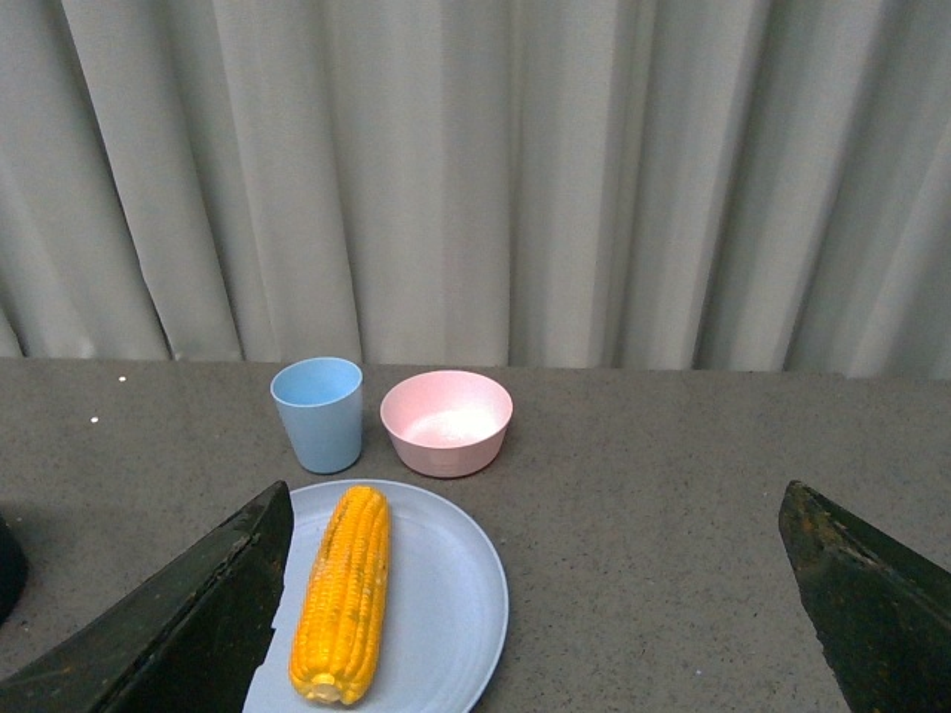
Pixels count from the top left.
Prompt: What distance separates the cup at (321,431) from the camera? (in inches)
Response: 19.5 in

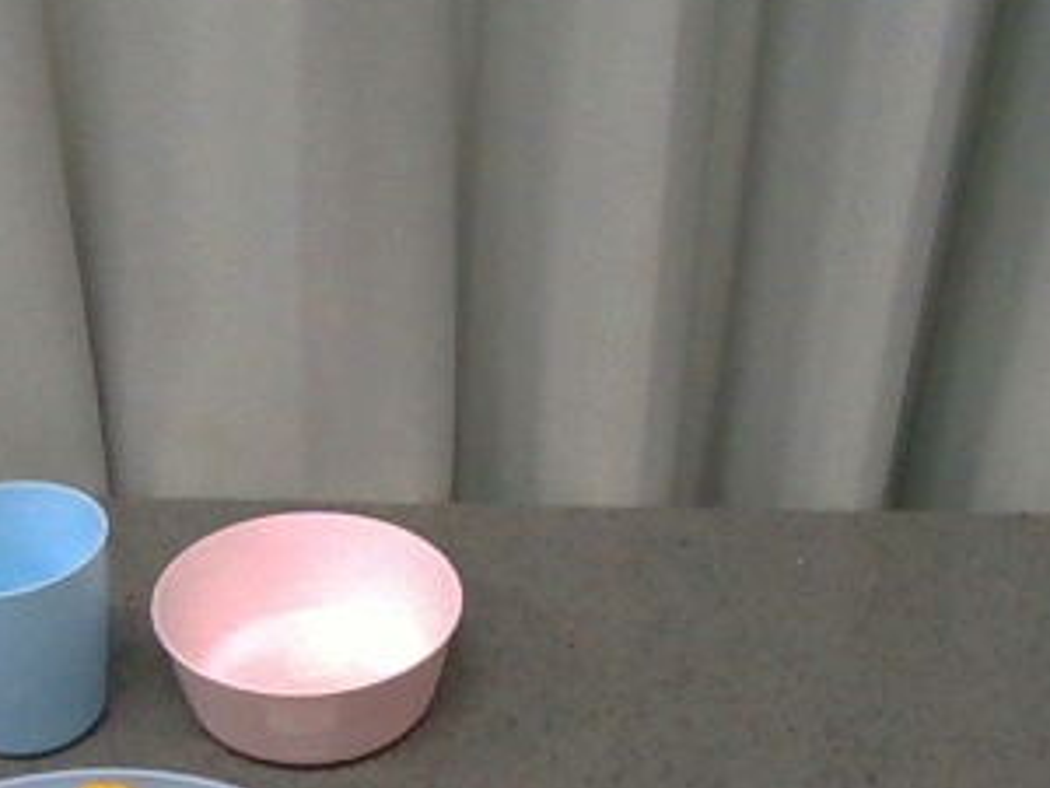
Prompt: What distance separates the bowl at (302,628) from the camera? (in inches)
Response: 23.1 in

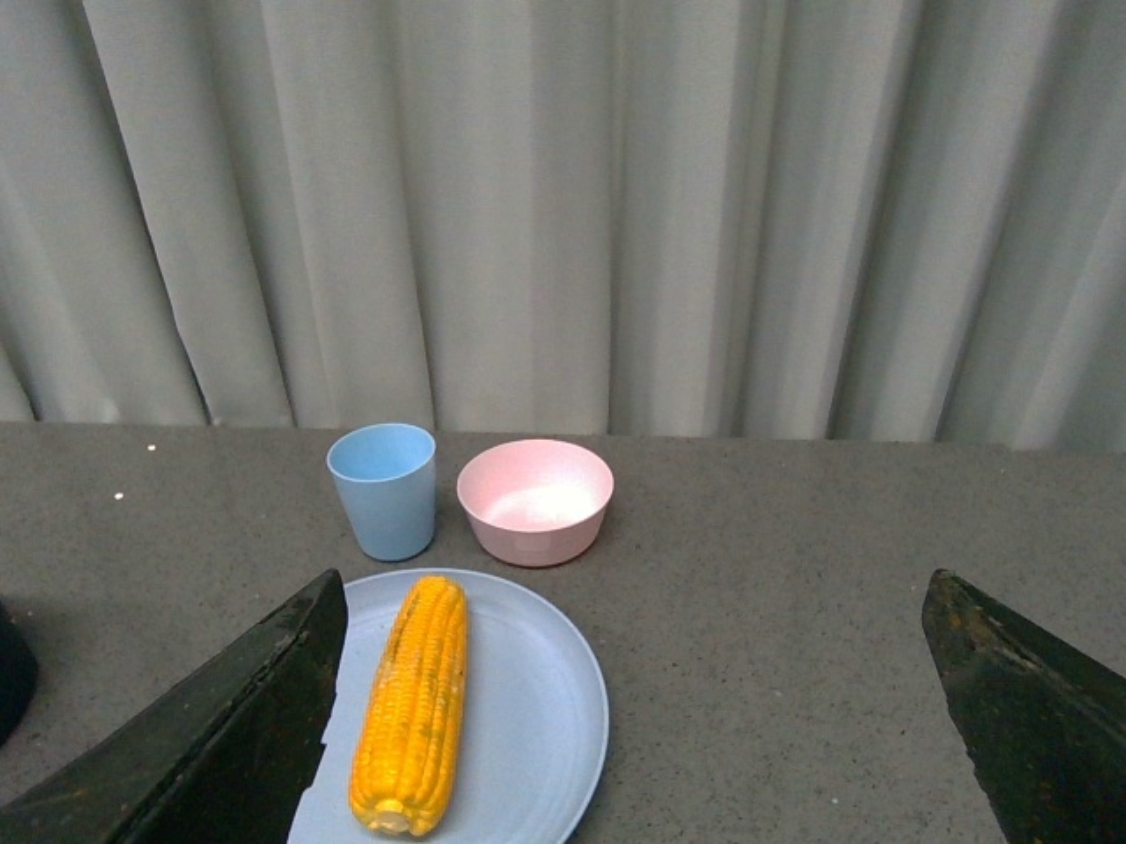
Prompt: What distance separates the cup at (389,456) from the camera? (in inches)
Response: 21.3 in

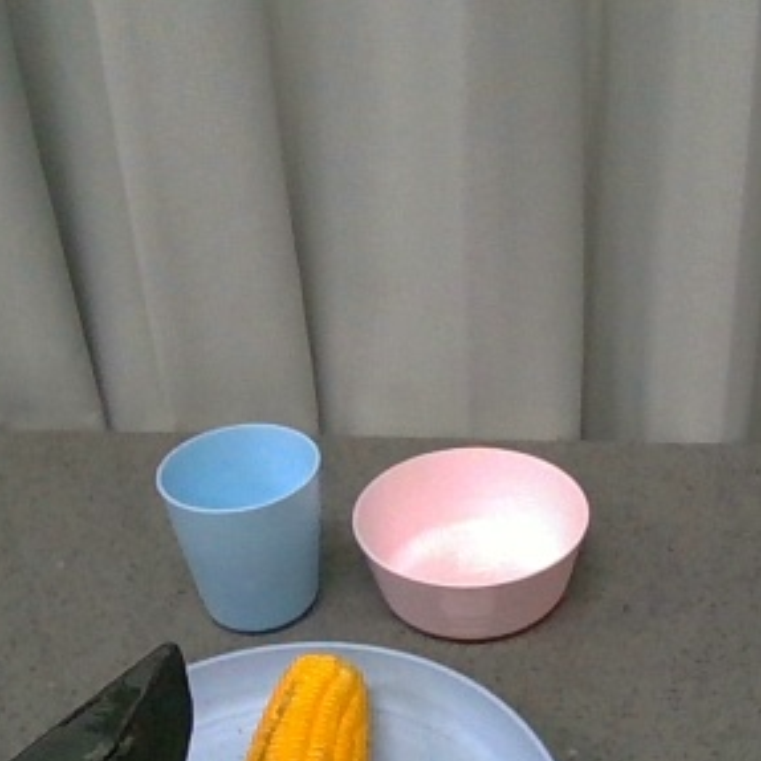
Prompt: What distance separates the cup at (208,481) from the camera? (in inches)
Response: 20.8 in

